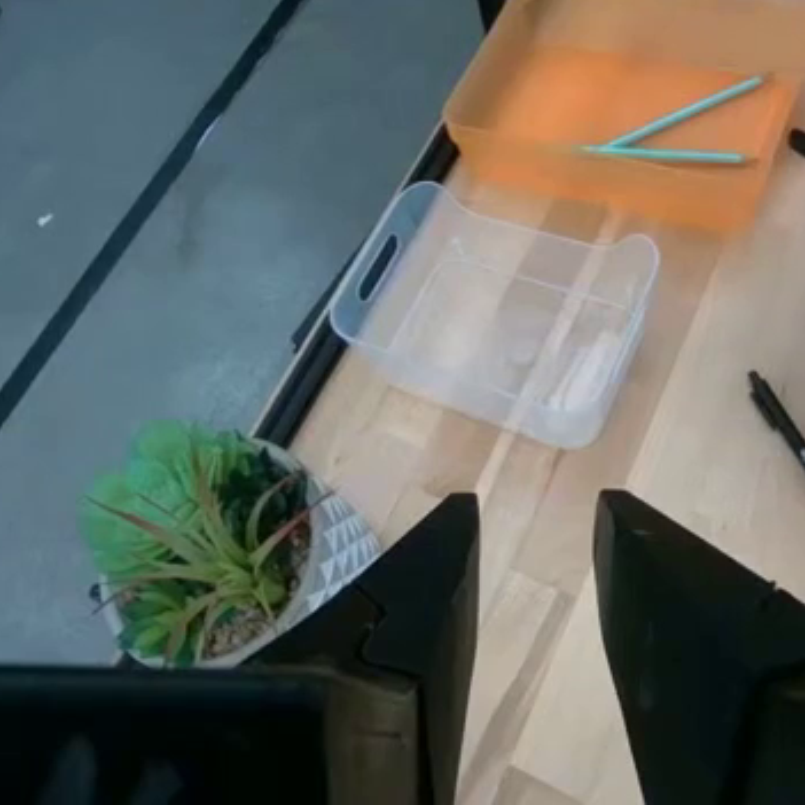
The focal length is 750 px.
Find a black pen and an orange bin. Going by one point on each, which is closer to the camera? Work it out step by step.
Black pen: pixel (764, 400), depth ≈ 49.7 cm
Orange bin: pixel (606, 51), depth ≈ 67.4 cm
Comparison: 49.7 < 67.4
Answer: black pen
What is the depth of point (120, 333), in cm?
174.5
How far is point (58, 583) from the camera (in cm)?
149.2
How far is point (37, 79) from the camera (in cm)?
224.9
